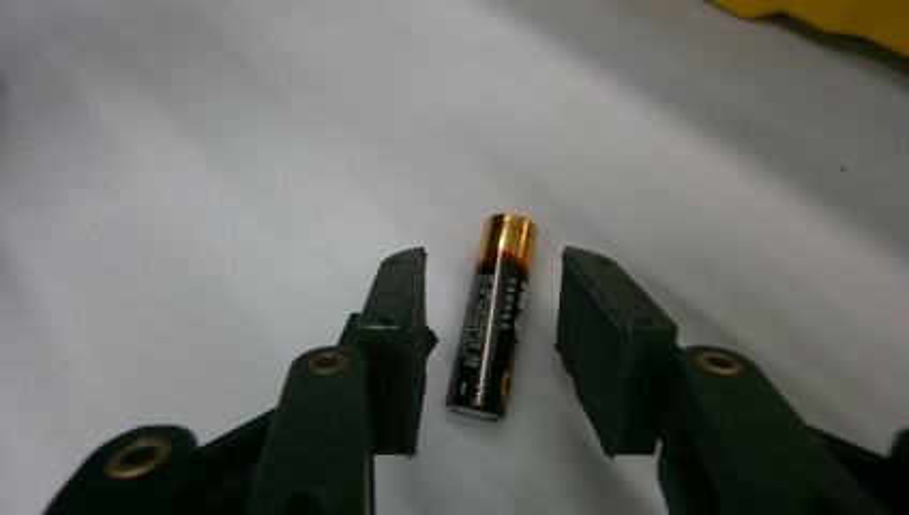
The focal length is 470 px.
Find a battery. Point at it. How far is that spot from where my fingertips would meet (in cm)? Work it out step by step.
Where the fingertips would meet: pixel (490, 284), depth ≈ 11.2 cm
Battery: pixel (487, 346), depth ≈ 10.0 cm
Ahead = object depth - fingertip depth = 10.0 - 11.2 = -1.2 cm
Right of the fingertips ≈ -0.2 cm
Down from the fingertips ≈ 1.3 cm
Total distance = √(ahead² + right² + down²) = √((-1.2)² + (-0.2)² + 1.3²) = 1.8 cm
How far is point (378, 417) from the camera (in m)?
0.073
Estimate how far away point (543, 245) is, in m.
0.128
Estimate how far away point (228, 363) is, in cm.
12.0
